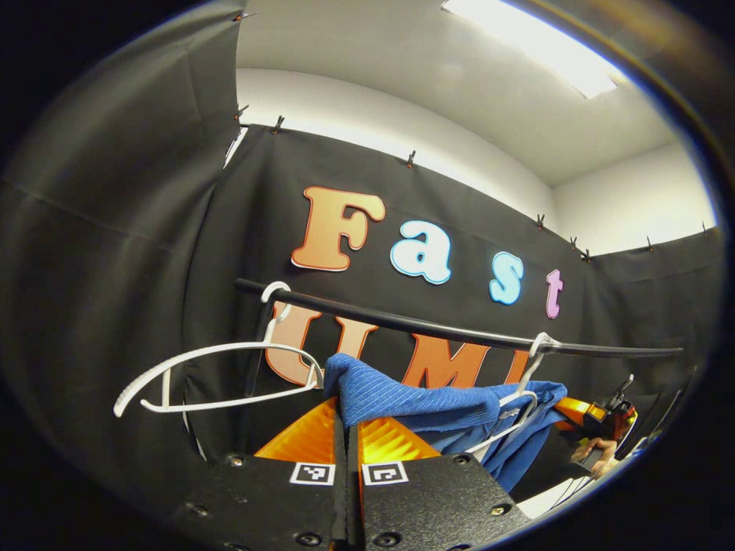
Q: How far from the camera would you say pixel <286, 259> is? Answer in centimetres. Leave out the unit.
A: 66.9
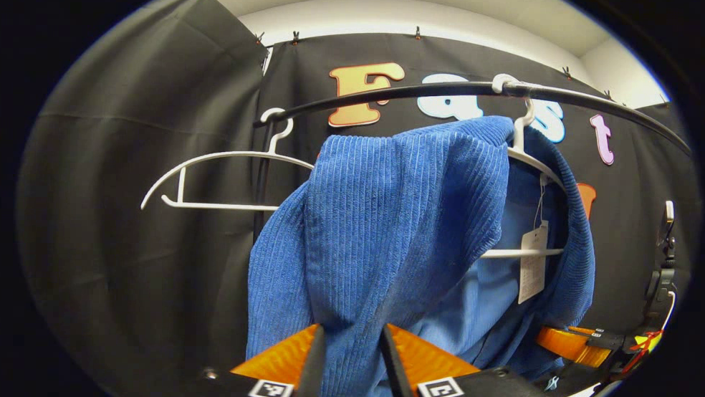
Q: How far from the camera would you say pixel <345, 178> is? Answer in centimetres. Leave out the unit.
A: 12.3
